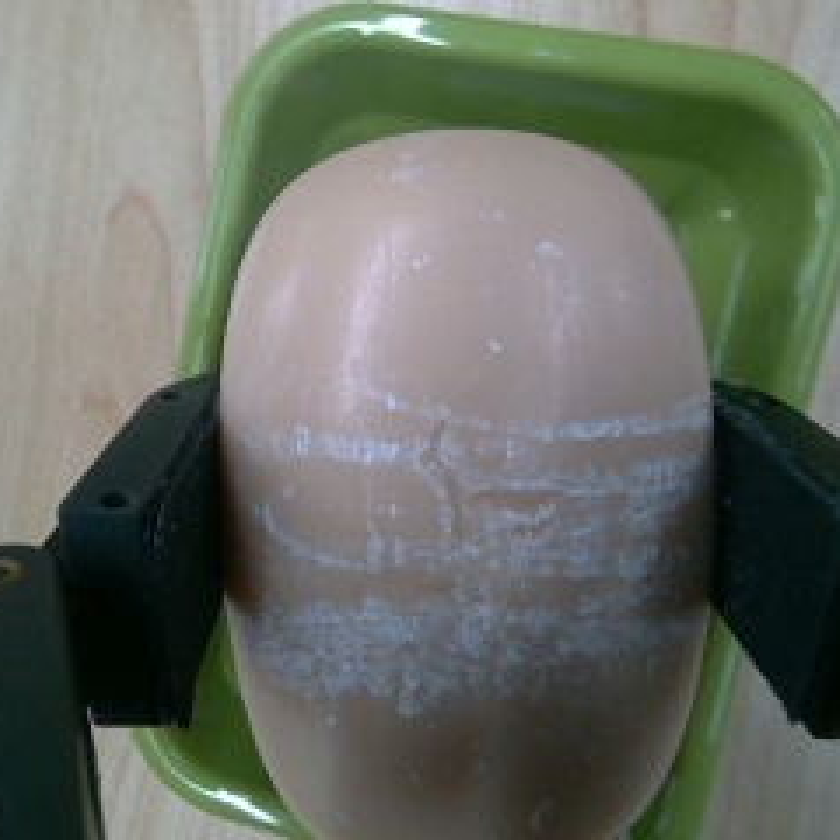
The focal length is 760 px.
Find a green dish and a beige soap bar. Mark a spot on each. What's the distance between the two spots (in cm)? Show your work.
Green dish: pixel (708, 120), depth ~ 10.8 cm
Beige soap bar: pixel (467, 397), depth ~ 6.7 cm
Gap across the image ~ 5.7 cm
Depth gap = 10.8 - 6.7 = 4.1 cm
Total distance = sqrt(gap across the image**2 + depth gap**2) = sqrt(5.7**2 + 4.1**2) = 7.0 cm
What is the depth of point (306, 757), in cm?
7.7
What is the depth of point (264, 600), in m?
0.075
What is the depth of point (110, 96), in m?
0.152
